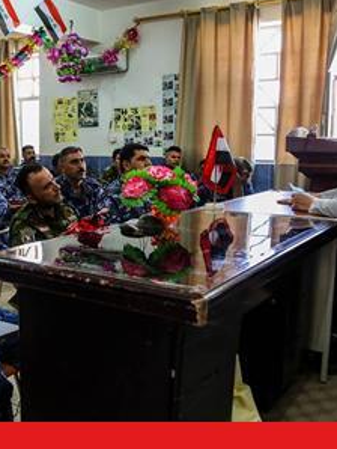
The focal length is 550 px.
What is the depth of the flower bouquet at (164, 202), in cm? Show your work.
Endpoints: (121, 198), (197, 198)
Real size ≈ 28.1 cm
Size in the image = 197 − 121 = 76 px
Depth = focal length × real size / size in the image = 550 × 28.1 / 76 = 203.4 cm
